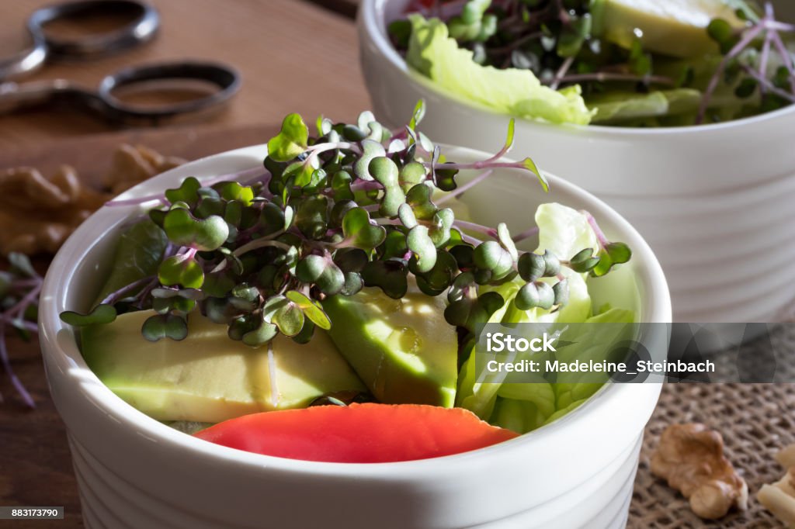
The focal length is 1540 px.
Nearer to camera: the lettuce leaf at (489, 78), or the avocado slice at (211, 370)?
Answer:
The avocado slice
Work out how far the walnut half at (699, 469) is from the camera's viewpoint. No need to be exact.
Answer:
Approx. 30 centimetres
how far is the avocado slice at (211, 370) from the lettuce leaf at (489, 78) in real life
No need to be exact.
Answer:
Approx. 10 centimetres
